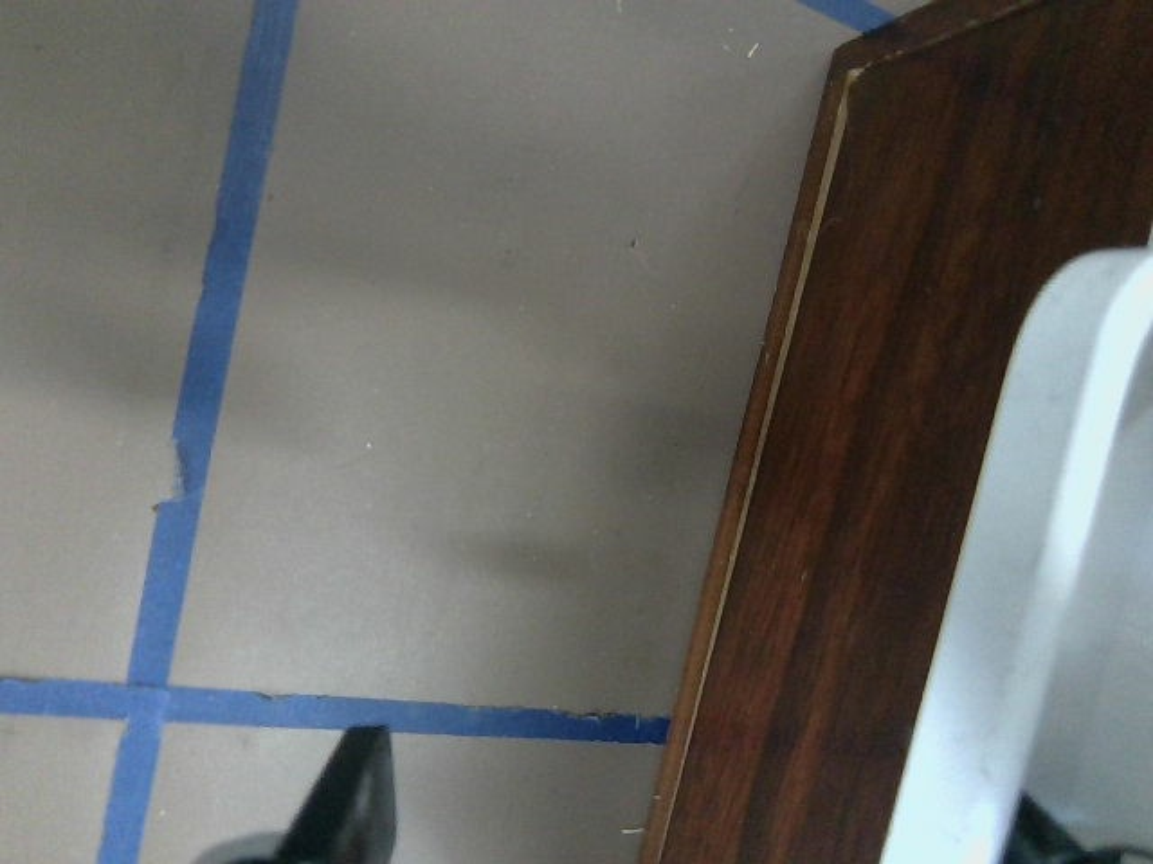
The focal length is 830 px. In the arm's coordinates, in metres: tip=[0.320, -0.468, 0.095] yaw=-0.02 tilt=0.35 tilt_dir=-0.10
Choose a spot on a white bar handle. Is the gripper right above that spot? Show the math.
White bar handle: pixel (1029, 594)
Going straight down, the gripper lands at: (509, 590)
Gap right in the picture ≈ 0.044 m
Gap up in the picture ≈ 0.037 m
Picture right, in the arm's axes = (cos(yaw), sin(yaw)) = (cos(-0.02), sin(-0.02)) = (1.000, -0.020)
Picture up, in the arm's axes = (-sin(yaw), cos(yaw)) = (0.020, 1.000)
Move = gap right · picture right + gap up · picture up = 0.044 · (1.000, -0.020) + 0.037 · (0.020, 1.000) = (0.045, 0.036) m
Target = tip + move = (0.320, -0.468) + (0.045, 0.036) = (0.365, -0.432) m
Length of the move = √(0.045² + 0.036²) = 0.058 m
Lined up (within 0.02 m)? 0.058 ≥ 0.02, so no
